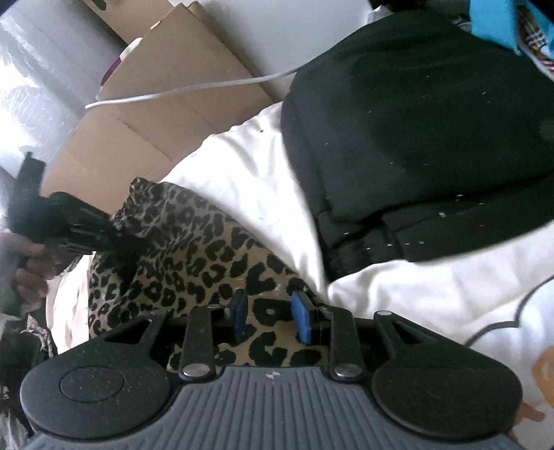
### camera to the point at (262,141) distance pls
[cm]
28.5

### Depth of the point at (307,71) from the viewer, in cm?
25.3

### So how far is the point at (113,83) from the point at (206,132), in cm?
18.5

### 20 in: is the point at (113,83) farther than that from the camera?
No.

